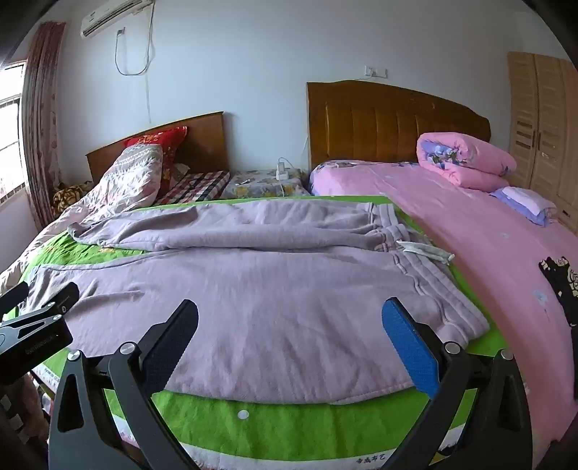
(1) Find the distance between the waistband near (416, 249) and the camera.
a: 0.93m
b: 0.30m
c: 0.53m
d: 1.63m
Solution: b
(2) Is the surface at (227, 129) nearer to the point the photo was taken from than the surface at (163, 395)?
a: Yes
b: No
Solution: b
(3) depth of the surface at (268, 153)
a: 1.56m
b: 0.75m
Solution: a
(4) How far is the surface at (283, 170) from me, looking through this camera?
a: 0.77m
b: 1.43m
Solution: b
